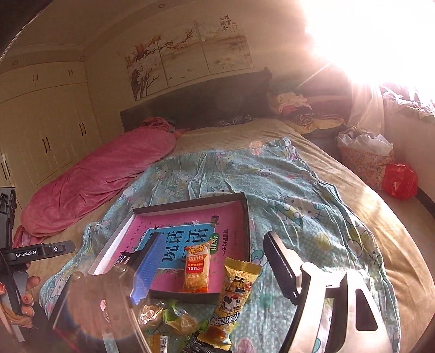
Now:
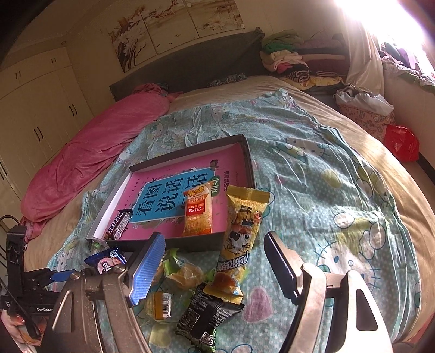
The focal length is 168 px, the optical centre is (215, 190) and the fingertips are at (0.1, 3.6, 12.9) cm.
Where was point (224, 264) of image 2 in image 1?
[216, 320]
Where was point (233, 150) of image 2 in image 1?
[233, 208]
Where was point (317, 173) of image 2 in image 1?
[310, 236]
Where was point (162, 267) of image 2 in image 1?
[161, 315]
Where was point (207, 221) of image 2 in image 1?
[204, 281]
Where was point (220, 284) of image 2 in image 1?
[212, 334]
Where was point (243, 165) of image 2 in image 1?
[242, 226]
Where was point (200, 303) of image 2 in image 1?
[193, 347]
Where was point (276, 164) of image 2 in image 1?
[273, 226]
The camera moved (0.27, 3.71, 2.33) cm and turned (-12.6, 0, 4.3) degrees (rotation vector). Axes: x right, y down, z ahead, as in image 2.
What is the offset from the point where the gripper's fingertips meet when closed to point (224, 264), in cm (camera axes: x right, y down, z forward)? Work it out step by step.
In image 1: (216, 320)
Lens distortion: too large to triangulate
Estimated depth ~ 14.2 cm
Right of the camera ~ 0.8 cm
Down from the camera ~ 6.8 cm
Offset = (right, down, depth) - fingertips = (0.8, 6.8, 14.2) - (0.1, 3.6, 12.9) = (0.7, 3.2, 1.3) cm
Is that point where the fingertips would close? no
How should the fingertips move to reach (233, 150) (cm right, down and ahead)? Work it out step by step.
In image 1: (233, 208)
Lens distortion: small
Without the rotation = (233, 208) rotated by (12.6, 0, -4.3) degrees = (233, 170)
Shift in y = 170 - 150 = 20 px
Pixels from centre = 170 - 190 = -20 px
Depth = (focal length * move down - pixels from centre * move ahead) / shift = (168 * 3.71 - (-20) * 2.33) / 20 = (623.28 - (-46.6)) / 20 = 669.88 / 20 = 33.5 cm
Right of the camera = (x - centre x) * depth / focal length = (233 - 215) * 33.5 / 168 = 3.6 cm
Down from the camera = (y - centre y) * depth / focal length = (150 - 190) * 33.5 / 168 = -8.0 cm
Offset = (right, down, depth) - fingertips = (3.6, -8.0, 33.5) - (0.1, 3.6, 12.9) = (3.5, -11.6, 20.6) cm
Is that point where the fingertips would close? no
